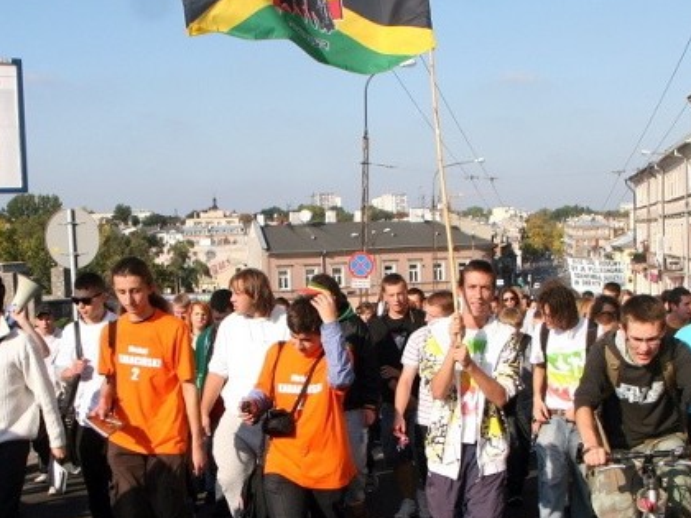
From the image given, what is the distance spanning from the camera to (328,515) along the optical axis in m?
6.49

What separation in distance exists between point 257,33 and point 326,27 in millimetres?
454

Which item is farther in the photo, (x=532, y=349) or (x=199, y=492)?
(x=199, y=492)

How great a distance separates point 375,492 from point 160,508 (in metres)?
4.65

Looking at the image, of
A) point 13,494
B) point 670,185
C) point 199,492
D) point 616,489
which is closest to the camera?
point 616,489

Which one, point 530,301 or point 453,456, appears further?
point 530,301

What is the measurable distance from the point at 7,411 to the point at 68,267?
28.3 ft

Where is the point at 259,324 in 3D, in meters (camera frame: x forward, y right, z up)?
(7.87, -0.56, -0.43)

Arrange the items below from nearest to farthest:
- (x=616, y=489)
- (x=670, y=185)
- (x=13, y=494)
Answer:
(x=616, y=489), (x=13, y=494), (x=670, y=185)

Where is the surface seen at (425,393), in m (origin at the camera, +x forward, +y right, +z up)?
(6.59, 0.44, -0.74)

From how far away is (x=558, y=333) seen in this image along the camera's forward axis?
28.1 ft

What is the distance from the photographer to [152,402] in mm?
6717

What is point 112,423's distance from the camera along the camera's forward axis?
6727 mm

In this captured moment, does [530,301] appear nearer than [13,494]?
No

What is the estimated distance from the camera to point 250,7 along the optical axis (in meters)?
7.86

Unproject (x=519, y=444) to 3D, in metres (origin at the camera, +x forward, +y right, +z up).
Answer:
(10.16, 1.47, -1.57)

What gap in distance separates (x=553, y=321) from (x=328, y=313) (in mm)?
1938

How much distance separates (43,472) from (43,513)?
2.59 m

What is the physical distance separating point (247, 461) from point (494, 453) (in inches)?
87.0

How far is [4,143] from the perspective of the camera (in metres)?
23.5

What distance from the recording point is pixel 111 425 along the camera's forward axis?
6.74m

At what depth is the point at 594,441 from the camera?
222 inches

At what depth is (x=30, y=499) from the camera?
11.1 meters
